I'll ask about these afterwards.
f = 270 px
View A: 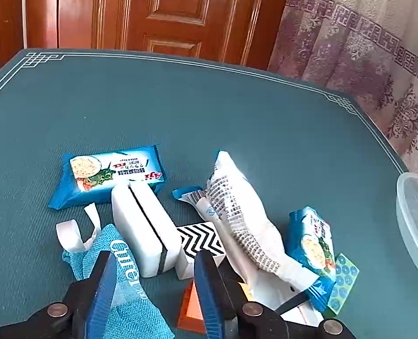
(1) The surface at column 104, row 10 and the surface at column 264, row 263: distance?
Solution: about 84.8 cm
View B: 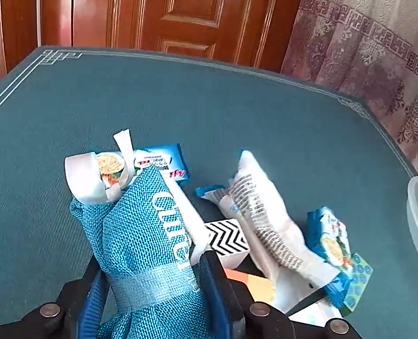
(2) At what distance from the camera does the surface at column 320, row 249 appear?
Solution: about 18.7 cm
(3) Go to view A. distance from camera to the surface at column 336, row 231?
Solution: about 27.3 cm
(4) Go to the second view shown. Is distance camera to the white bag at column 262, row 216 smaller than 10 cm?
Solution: no
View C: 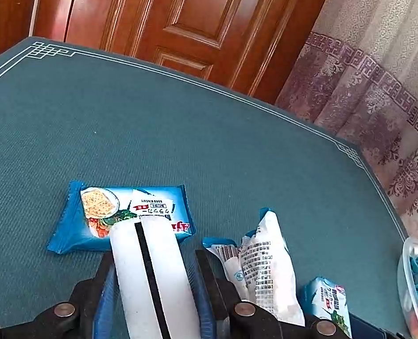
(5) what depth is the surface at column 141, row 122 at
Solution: about 31.0 cm
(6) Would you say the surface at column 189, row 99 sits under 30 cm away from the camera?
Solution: no
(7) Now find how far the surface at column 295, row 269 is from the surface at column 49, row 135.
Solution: about 27.3 cm
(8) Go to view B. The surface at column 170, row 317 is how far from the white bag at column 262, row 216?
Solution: about 13.2 cm
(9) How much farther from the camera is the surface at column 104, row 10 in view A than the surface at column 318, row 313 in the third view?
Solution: 52.3 cm
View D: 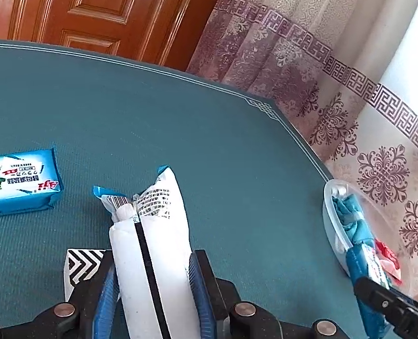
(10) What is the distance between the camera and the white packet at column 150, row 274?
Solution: about 10.6 cm
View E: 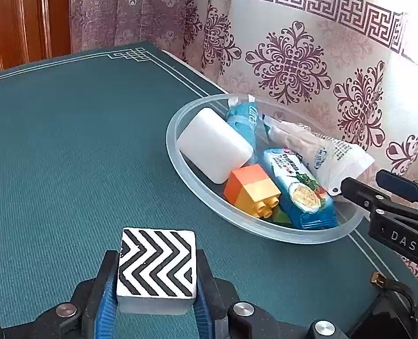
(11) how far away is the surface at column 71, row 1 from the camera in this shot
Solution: about 46.5 cm
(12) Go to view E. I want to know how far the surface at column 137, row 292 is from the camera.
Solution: about 8.7 cm
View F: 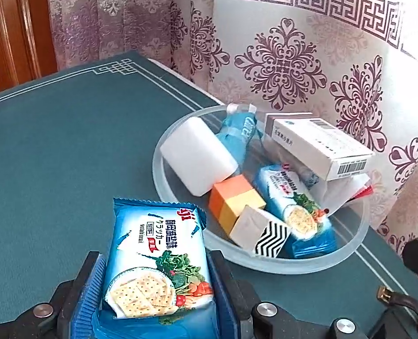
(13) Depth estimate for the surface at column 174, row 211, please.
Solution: about 14.7 cm
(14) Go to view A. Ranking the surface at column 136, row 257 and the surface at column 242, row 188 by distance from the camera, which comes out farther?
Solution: the surface at column 242, row 188
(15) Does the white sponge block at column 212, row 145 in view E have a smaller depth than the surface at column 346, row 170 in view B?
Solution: yes
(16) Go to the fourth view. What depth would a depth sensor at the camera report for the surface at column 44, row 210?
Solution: about 17.6 cm
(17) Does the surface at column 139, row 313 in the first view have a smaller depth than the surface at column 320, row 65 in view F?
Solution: yes
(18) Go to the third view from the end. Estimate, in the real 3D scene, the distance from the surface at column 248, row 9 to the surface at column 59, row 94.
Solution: about 47.8 cm
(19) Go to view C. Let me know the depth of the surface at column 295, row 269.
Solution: about 24.2 cm
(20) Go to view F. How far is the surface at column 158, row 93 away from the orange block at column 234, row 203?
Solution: about 26.3 cm
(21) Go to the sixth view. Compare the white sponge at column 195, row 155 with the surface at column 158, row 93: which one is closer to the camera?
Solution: the white sponge at column 195, row 155
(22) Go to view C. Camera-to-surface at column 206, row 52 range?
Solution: about 80.7 cm
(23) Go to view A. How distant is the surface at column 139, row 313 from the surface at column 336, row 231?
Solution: about 22.9 cm
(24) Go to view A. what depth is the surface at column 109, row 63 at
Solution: about 43.3 cm
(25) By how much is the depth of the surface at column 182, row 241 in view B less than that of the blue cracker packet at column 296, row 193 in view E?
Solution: 13.3 cm
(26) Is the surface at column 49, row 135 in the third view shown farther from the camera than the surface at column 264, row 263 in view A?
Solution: yes
